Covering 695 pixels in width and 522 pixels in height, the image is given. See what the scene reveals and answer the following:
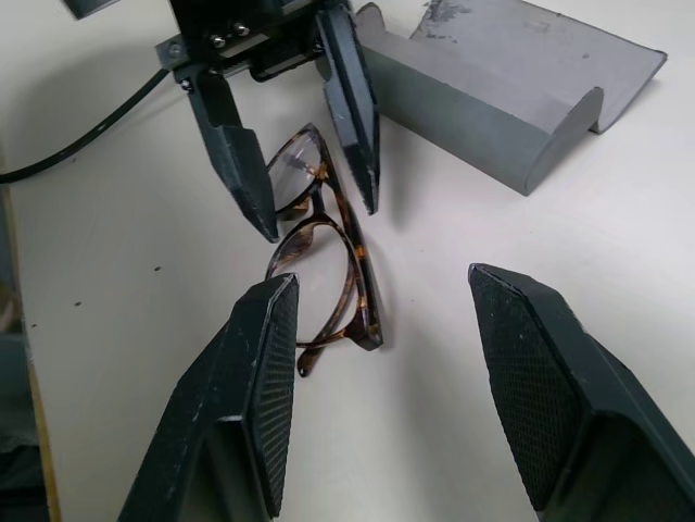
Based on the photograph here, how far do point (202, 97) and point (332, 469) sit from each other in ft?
0.47

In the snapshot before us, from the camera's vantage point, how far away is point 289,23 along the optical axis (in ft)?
0.55

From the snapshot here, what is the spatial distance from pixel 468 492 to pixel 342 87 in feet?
0.48

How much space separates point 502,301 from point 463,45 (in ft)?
0.78

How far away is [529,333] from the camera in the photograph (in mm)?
72

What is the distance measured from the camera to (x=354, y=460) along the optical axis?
14.2 centimetres

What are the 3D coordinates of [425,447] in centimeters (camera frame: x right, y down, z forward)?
(2.7, 6.2, 14.1)

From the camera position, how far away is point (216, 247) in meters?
0.20

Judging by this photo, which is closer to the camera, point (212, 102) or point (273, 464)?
point (273, 464)

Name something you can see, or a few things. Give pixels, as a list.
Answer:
- case (503, 87)

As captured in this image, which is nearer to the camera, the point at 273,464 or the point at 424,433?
the point at 273,464

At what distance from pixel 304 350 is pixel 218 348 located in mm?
100

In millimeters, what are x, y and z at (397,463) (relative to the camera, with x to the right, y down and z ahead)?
(18, 66, 139)

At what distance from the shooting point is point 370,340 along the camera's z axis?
0.16 meters

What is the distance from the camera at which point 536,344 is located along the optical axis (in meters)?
0.07

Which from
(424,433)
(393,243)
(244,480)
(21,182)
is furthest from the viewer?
(21,182)

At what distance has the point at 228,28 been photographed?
157 millimetres

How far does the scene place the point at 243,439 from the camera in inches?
2.37
